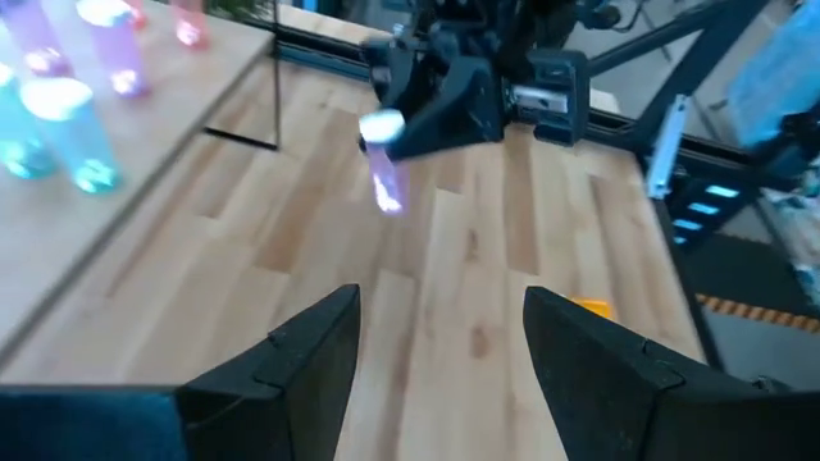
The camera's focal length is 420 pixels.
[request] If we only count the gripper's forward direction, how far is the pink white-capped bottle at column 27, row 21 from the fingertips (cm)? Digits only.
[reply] 21.8
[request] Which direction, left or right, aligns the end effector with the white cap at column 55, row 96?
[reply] left
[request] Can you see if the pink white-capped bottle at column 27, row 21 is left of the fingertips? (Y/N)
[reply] Y
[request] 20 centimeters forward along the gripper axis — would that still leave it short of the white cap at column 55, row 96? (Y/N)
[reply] N
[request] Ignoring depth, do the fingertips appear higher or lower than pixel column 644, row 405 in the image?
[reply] higher
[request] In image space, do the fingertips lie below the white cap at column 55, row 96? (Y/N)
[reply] Y
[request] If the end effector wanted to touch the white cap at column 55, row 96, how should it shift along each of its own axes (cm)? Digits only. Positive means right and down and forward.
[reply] [-19.4, -5.0, 12.5]
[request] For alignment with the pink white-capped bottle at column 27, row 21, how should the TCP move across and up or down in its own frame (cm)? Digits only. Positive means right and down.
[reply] [-27.5, -9.6]
